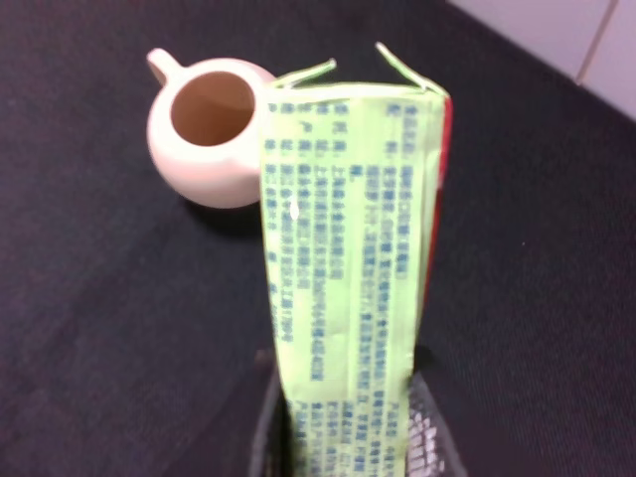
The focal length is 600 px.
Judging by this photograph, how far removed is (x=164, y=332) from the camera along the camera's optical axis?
1.135 ft

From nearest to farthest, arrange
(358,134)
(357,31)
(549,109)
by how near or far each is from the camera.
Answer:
(358,134) < (549,109) < (357,31)

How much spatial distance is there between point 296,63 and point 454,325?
7.99 inches

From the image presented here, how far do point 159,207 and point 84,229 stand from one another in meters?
0.049

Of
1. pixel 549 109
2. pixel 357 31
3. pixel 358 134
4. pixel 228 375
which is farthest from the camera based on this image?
pixel 357 31

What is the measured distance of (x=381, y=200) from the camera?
0.080 meters

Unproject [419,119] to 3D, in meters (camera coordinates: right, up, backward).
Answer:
(0.013, 0.016, -0.077)

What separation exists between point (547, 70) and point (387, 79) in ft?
0.322

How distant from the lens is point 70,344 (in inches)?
13.83

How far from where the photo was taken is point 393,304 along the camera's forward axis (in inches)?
3.37

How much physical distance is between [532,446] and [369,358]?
0.814 feet

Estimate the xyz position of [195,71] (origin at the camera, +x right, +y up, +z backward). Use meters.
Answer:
(-0.067, 0.095, -0.334)

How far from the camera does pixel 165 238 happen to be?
0.367 m

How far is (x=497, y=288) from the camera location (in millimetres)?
329

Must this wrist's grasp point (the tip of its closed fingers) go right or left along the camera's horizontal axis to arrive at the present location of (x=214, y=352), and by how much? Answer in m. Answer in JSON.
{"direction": "left", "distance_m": 0.062}

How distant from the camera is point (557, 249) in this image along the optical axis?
0.333 m

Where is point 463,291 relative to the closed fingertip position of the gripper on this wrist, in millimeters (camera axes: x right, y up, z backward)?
(76, 4, -211)

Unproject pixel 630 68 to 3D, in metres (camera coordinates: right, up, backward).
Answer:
(0.176, 0.098, -0.339)

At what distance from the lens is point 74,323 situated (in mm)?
355

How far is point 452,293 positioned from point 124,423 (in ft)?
0.635

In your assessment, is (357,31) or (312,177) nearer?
(312,177)

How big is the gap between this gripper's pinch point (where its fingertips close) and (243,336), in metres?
0.225

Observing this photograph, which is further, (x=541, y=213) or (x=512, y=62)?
(x=512, y=62)

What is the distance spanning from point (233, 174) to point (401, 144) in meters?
0.248

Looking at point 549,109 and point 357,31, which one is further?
point 357,31

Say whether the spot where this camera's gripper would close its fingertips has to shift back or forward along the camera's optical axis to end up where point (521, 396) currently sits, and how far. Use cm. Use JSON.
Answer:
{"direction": "forward", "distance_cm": 18.9}

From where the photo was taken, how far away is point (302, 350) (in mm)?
88
